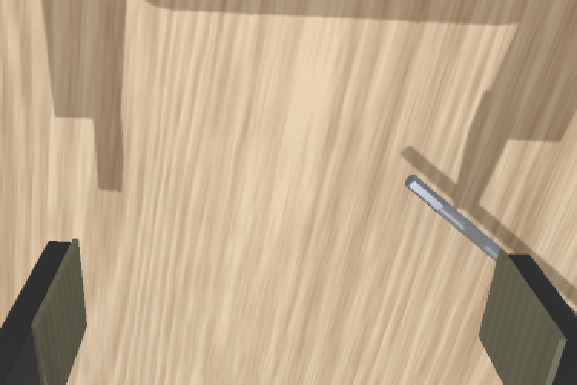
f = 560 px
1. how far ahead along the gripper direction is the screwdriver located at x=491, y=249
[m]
around 0.019 metres
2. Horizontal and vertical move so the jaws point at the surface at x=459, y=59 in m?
right: 0.039 metres; up: 0.039 metres
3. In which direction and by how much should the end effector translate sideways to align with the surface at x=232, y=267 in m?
left: 0.012 metres
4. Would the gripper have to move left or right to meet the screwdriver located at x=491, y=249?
right
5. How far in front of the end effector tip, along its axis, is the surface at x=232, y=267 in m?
around 0.031 metres
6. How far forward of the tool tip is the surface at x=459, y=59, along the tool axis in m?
around 0.029 metres
